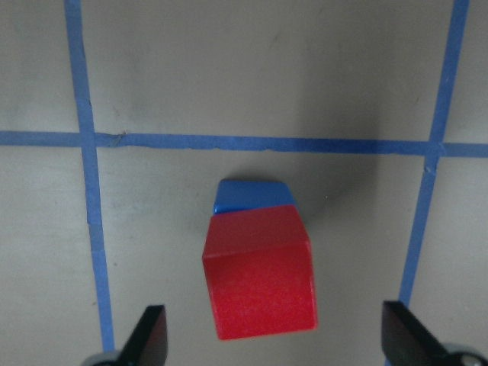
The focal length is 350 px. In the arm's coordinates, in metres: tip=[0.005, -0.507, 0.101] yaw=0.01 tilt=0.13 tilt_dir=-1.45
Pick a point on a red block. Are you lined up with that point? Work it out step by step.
Red block: at (256, 252)
Where the gripper would land: (270, 305)
Gap right in the picture ≈ -0.006 m
Gap up in the picture ≈ 0.027 m
Picture right, in the arm's axes = (cos(yaw), sin(yaw)) = (cos(0.01), sin(0.01)) = (1.000, 0.010)
Picture up, in the arm's axes = (-sin(yaw), cos(yaw)) = (-0.010, 1.000)
Move = gap right * picture right + gap up * picture up = -0.006 * (1.000, 0.010) + 0.027 * (-0.010, 1.000) = (-0.006, 0.027) m
Target = tip + move = (0.005, -0.507) + (-0.006, 0.027) = (-0.001, -0.480) m
Distance to move = sqrt((-0.006)^2 + 0.027^2) = 0.028 m
Lined up (within 0.02 m)? 0.028 >= 0.02, so no
